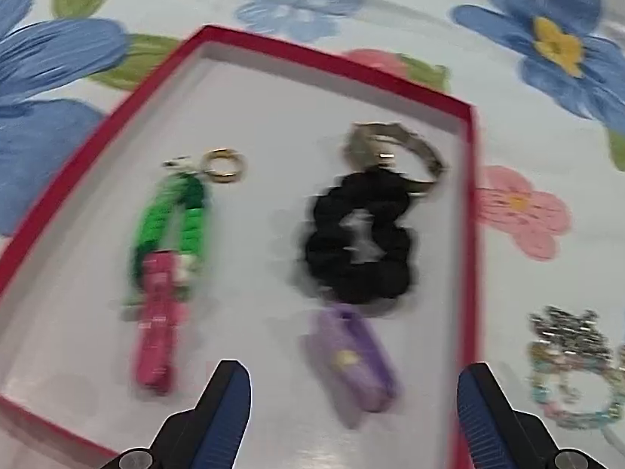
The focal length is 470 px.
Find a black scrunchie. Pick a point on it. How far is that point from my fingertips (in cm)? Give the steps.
Where the fingertips would meet: pixel (352, 375), depth ≈ 13.1 cm
Black scrunchie: pixel (376, 191), depth ≈ 24.6 cm
Ahead = object depth − fingertip depth = 24.6 − 13.1 = 11.5 cm
Right of the fingertips ≈ 1.3 cm
Down from the fingertips ≈ -6.8 cm
Distance = √(ahead² + right² + down²) = √(11.5² + 1.3² + (-6.8)²) = 13.4 cm
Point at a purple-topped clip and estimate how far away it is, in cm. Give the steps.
Position in the image: (343, 338)
Edge pixels: (325, 304), (382, 409)
Span in pixels = √((382 − 325)² + (409 − 304)²) = 119 px
Real span ≈ 5.1 cm
Distance = focal length × real span ÷ span in pixels = 470 × 5.1 ÷ 119 = 20.1 cm
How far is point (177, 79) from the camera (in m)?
0.28
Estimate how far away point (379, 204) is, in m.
0.24
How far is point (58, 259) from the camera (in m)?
0.19
